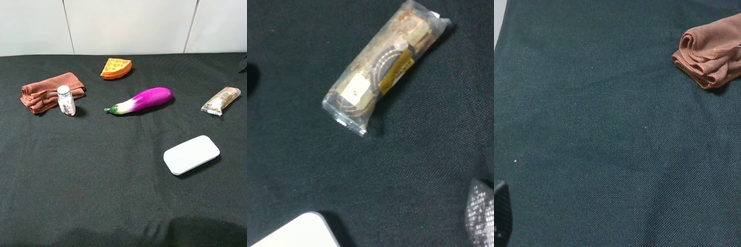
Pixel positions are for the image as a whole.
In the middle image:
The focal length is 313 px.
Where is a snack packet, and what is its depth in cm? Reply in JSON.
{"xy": [386, 66], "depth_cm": 27.8}
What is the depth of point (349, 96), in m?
0.286
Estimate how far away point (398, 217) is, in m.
0.297
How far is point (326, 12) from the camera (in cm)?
32.7
